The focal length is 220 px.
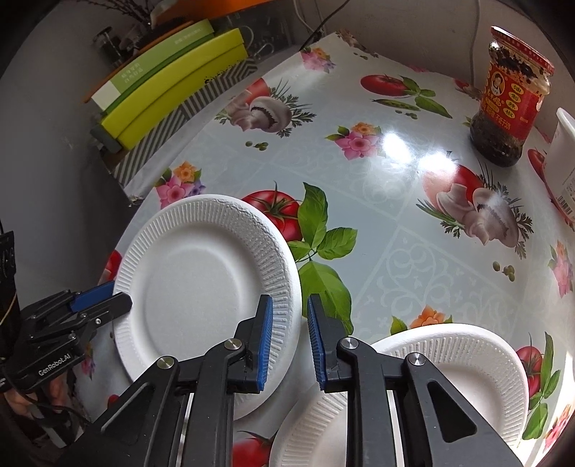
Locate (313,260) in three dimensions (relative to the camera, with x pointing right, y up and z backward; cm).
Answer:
(1.7, -1.1, -14.6)

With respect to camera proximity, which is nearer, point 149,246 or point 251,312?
point 251,312

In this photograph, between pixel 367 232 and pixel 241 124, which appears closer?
pixel 367 232

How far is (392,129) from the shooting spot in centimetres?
17.7

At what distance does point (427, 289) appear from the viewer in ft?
0.386

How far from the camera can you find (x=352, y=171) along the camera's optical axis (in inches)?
6.59

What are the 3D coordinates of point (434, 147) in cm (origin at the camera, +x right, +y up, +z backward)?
(13.7, 9.0, -15.8)

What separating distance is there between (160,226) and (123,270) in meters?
0.058

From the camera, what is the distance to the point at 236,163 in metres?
0.204

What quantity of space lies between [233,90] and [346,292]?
14.52 inches

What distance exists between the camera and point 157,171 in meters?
0.261

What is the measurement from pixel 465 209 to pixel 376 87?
7.66 inches

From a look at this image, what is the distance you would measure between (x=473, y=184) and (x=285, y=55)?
43.1cm

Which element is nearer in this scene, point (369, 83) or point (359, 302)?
point (359, 302)

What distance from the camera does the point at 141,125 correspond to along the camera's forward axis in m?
0.240

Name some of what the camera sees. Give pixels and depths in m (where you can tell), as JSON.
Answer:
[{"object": "white tub", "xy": [564, 162]}, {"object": "red-labelled jar", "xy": [510, 97]}, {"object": "large plate", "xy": [205, 287], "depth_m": 0.154}, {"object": "counter", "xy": [377, 223], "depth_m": 0.144}]

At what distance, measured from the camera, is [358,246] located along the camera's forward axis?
142 mm

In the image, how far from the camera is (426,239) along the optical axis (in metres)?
0.130
